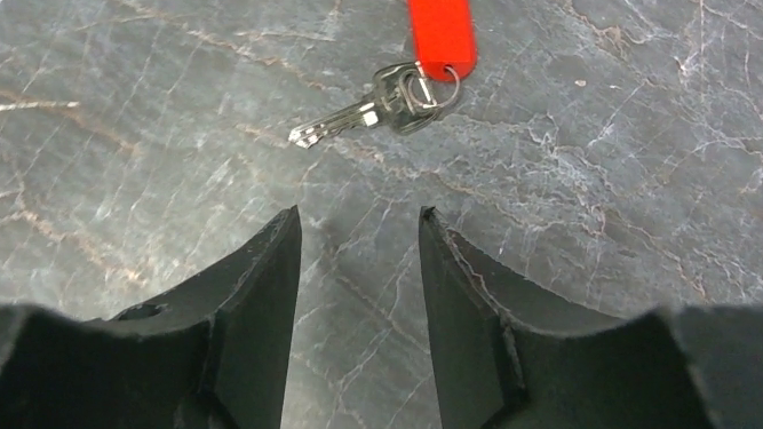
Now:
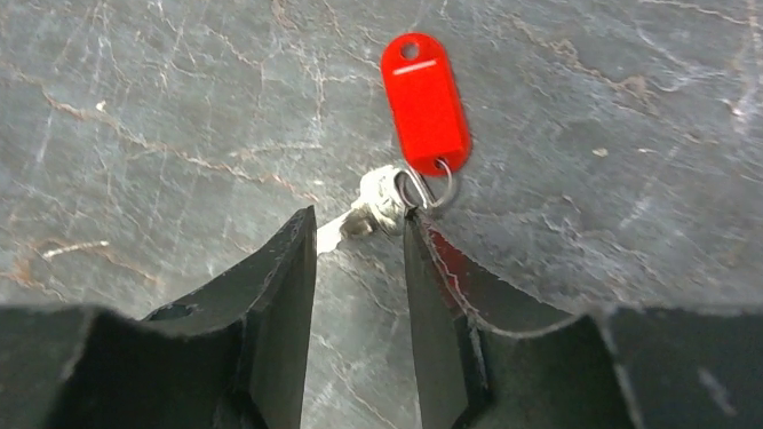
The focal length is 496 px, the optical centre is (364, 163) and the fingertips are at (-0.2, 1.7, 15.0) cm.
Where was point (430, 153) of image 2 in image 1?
[441, 60]
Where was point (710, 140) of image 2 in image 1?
[662, 86]
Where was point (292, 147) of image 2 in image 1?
[304, 36]
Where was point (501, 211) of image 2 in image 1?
[494, 120]
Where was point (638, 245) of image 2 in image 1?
[600, 161]
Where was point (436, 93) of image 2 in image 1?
[452, 9]
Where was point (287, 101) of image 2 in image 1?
out of view
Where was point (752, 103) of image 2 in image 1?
[693, 63]
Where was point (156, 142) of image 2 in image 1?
[152, 8]
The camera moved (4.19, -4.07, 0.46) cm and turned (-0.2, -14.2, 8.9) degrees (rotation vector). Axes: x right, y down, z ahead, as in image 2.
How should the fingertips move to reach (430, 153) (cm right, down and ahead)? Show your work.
In image 1: (441, 60)
Lens distortion: small
Without the rotation = (441, 60) rotated by (0.2, 14.2, -8.9) degrees = (555, 30)
Shift in x = 555 - 430 = 125 px
Pixels from centre = 555 - 364 = 191 px
Depth = (focal length × move right - pixels from centre × move ahead) / shift = (496 × 4.19 - 191 × 0.46) / 125 = (2078.24 - 87.86) / 125 = 1990.38 / 125 = 15.9 cm
Right of the camera = (x - centre x) × depth / focal length = (430 - 364) × 15.9 / 496 = 2.1 cm
Down from the camera = (y - centre y) × depth / focal length = (153 - 163) × 15.9 / 496 = -0.3 cm
From the fingertips = (right, down, depth) - fingertips = (2.1, -0.3, 15.9) - (-0.2, 1.7, 15.0) = (2.3, -2.0, 0.9) cm
Between the fingers? no
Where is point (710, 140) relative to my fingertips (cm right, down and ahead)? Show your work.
In image 1: (662, 86)
Lens distortion: small
Without the rotation = (662, 86) rotated by (0.2, 14.2, -8.9) degrees = (842, 2)
Shift in y = 2 - 140 = -138 px
Pixels from centre = 2 - 163 = -161 px
Depth = (focal length × move down - pixels from centre × move ahead) / shift = (496 × (-4.07) - (-161) × 0.46) / (-138) = (-2018.72 - (-74.06)) / (-138) = -1944.66 / (-138) = 14.1 cm
Right of the camera ≈ 10.0 cm
Down from the camera ≈ -0.7 cm
From the fingertips = (right, down, depth) - fingertips = (10.0, -0.7, 14.1) - (-0.2, 1.7, 15.0) = (10.2, -2.4, -0.9) cm
Between the fingers? no
